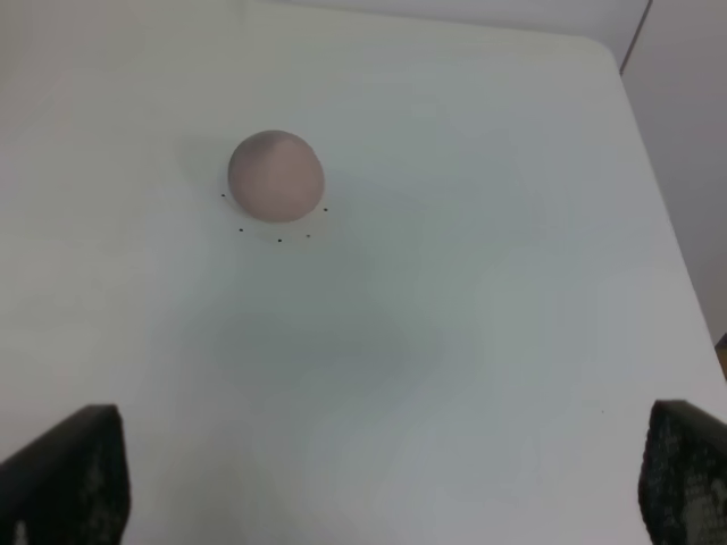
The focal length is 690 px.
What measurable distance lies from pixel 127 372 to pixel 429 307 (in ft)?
0.589

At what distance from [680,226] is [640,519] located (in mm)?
521

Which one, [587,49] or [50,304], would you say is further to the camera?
[587,49]

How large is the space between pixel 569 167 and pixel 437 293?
0.171m

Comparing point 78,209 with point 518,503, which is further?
point 78,209

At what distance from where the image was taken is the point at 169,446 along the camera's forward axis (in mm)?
354

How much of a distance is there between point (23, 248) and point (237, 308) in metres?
0.140

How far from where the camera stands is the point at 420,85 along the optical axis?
58.3cm

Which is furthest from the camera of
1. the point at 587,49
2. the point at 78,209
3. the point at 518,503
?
the point at 587,49

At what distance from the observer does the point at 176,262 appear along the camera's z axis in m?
0.433

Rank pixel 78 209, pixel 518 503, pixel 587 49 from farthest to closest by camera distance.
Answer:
pixel 587 49, pixel 78 209, pixel 518 503

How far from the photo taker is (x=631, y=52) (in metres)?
0.656

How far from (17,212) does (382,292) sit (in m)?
0.239

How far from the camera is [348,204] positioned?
482mm

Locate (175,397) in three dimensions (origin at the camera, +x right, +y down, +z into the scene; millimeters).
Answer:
(-102, 67, 373)

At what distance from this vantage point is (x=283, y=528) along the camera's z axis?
33.3 centimetres

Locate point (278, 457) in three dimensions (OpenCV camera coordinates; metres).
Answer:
(-0.045, 0.094, 0.356)

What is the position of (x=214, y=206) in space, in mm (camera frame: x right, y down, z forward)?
(-103, -46, 469)

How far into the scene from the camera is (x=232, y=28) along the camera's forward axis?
0.611m

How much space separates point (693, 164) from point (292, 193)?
0.502 m

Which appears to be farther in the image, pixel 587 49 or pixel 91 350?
pixel 587 49

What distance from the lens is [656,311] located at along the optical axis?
0.444 m

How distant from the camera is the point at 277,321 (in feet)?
1.349
